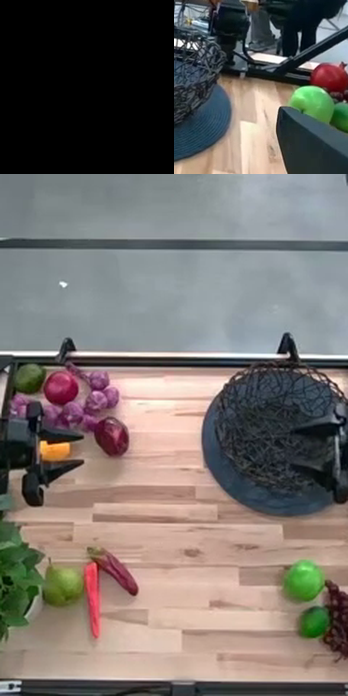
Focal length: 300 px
Which one's nearer, the surface at (233,58) or the surface at (256,169)? the surface at (256,169)
Pick the nearer of the surface at (345,103) and the surface at (255,6). the surface at (345,103)
Could you work out the distance between the surface at (256,169) and the surface at (233,58)? ~344 mm
